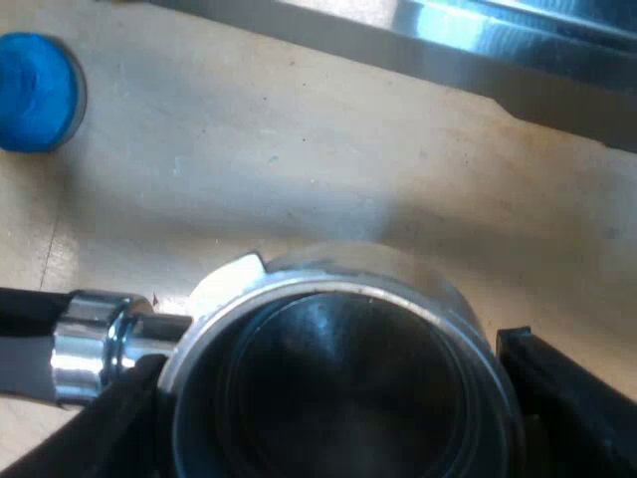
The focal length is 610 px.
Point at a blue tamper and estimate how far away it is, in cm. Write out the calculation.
Position in the image: (37, 91)
Endpoints: (43, 34), (43, 151)
Span in pixels = 151 - 34 = 117 px
True span ≈ 4.8 cm
Depth = focal length · true span / span in pixels = 610 · 4.8 / 117 = 25.0 cm
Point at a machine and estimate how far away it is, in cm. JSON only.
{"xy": [478, 46], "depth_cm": 18.2}
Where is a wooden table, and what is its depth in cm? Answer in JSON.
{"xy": [299, 159], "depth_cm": 25.0}
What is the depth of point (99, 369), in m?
0.152
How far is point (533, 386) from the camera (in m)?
0.097
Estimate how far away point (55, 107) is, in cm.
25.5
